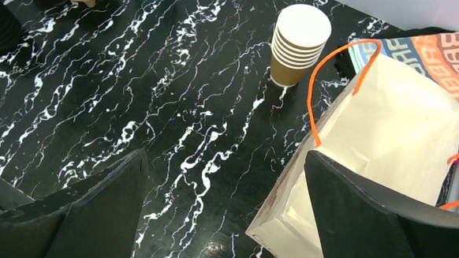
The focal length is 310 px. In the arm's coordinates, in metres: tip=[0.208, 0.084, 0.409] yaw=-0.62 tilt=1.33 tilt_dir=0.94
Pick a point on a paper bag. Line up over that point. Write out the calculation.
Paper bag: at (392, 128)
Going straight down, the gripper lands at: (216, 234)
Gap right in the image ≈ 0.232 m
Gap up in the image ≈ 0.116 m
Image right, in the arm's axes = (cos(yaw), sin(yaw)) = (cos(-0.62), sin(-0.62)) = (0.814, -0.581)
Image up, in the arm's axes = (-sin(yaw), cos(yaw)) = (0.581, 0.814)
Move = gap right × image right + gap up × image up = 0.232 × (0.814, -0.581) + 0.116 × (0.581, 0.814) = (0.256, -0.040) m
Target = tip + move = (0.208, 0.084) + (0.256, -0.040) = (0.464, 0.044) m
Length of the move = √(0.256² + (-0.040)²) = 0.259 m
Lined up before the move (within 0.02 m)? 0.259 ≥ 0.02, so no
